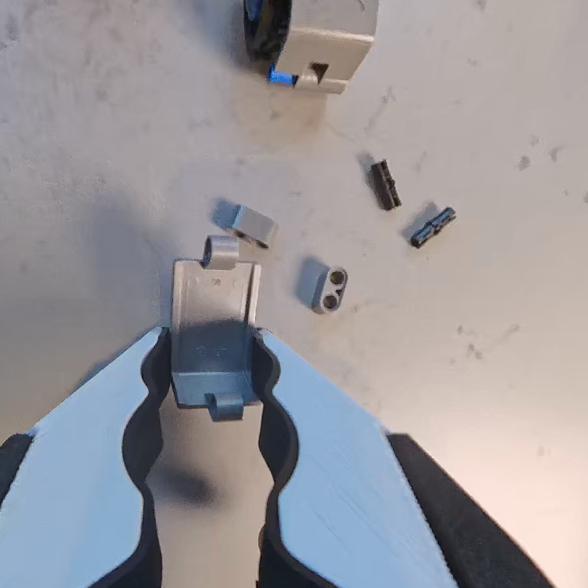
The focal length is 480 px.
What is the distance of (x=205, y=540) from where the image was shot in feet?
0.48

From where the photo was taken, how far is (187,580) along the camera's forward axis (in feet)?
0.47

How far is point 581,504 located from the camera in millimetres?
187

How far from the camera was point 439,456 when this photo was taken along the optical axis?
6.83 inches

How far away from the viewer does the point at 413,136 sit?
185 millimetres

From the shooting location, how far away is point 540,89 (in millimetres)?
200

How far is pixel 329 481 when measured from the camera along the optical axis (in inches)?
3.18
